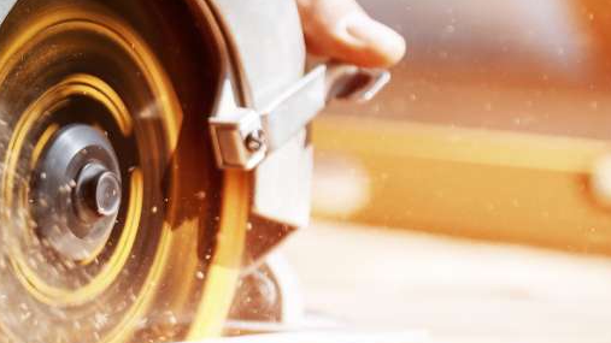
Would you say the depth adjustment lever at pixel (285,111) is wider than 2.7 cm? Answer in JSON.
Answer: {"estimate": false}
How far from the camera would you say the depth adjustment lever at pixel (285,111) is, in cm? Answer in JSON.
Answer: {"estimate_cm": 73.7}
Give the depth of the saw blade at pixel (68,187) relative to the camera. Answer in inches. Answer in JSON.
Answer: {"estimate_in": 26.8}
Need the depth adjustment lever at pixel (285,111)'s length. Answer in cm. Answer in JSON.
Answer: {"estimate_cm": 6.1}
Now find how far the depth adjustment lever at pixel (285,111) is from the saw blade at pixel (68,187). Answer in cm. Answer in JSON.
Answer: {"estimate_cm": 9.4}
